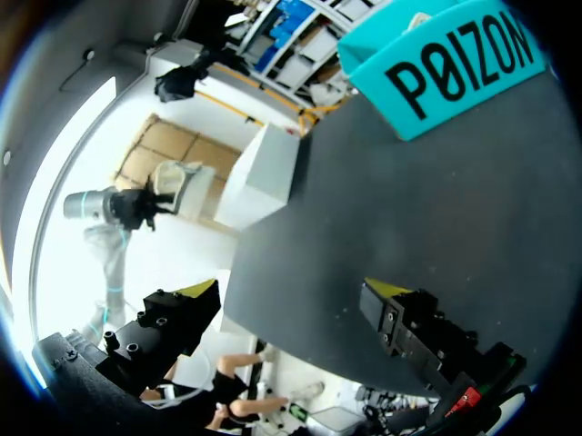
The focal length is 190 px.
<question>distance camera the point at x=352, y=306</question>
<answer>0.255 m</answer>
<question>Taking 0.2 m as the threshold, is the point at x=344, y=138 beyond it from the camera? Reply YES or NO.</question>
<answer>YES</answer>
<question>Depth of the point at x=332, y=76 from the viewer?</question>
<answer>1.728 m</answer>
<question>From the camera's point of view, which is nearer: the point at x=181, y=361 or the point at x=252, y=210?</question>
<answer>the point at x=252, y=210</answer>
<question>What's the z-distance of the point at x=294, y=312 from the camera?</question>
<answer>0.358 m</answer>
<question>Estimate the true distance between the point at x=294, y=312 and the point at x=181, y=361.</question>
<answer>1.575 m</answer>
